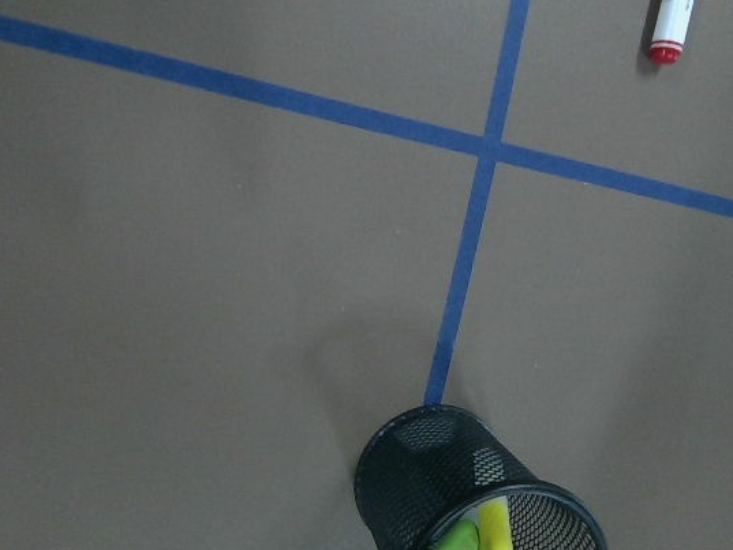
Let me know the depth of point (673, 434). A rough figure will do. Say it as you would aloud.
=> Fourteen inches
What's the z-distance of point (195, 133) from the camera? A rough figure will do. Say it as you would aloud.
=> Eleven inches
How far is point (647, 535) from where the picture was taken? A rough figure will do. Say it as you would aloud.
=> Fifteen inches
Checking: how far is point (602, 516) from my camera right now? A rough figure will do. Say it as you would aloud.
=> Fourteen inches
Give me the depth of point (82, 60). A rough figure will do. Say it as you would aloud.
=> Eleven inches
I want to know how far point (199, 397) is from the camera. A rough figure will do. Say it as you would aloud.
=> Twelve inches
depth from camera for point (257, 199)
A rough figure will do. Say it as you would aloud.
=> Twelve inches
